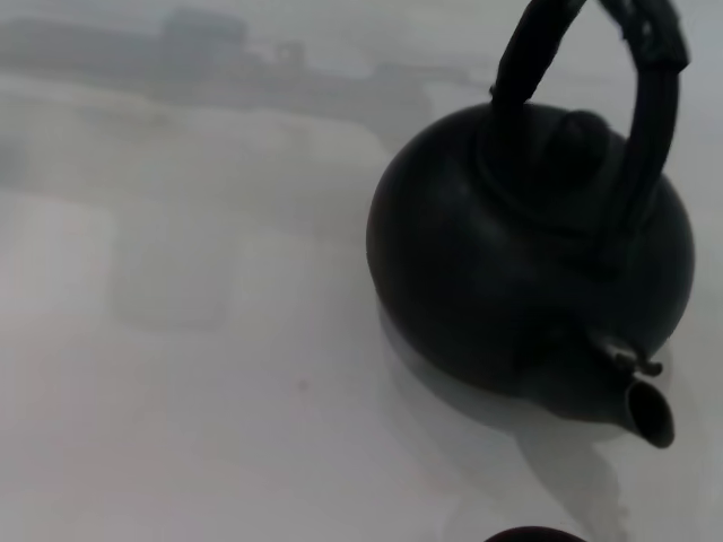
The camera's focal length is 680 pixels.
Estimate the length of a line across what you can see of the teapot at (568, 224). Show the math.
Real span ≈ 12.7 cm
Opposite edges: (367, 224), (689, 224)
Span in pixels = 689 − 367 = 322 px
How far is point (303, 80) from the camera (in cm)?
41.0
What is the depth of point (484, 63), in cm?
45.6
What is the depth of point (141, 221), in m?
0.320
